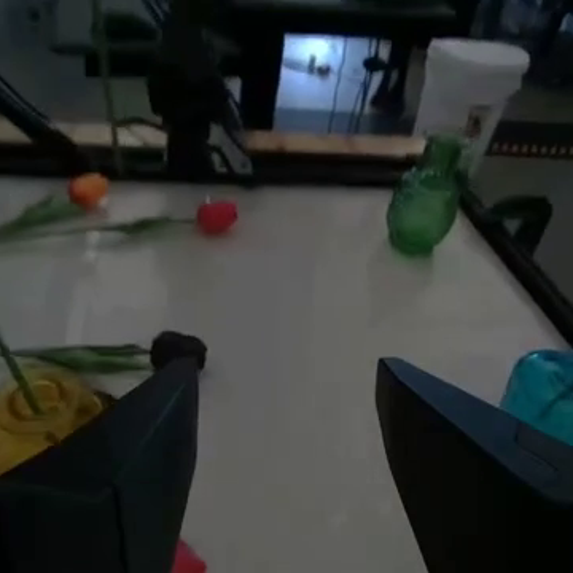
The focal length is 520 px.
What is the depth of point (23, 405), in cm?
28.5
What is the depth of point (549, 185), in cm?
269.3
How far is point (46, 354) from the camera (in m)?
0.423
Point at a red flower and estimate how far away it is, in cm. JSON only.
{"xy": [215, 214], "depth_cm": 57.3}
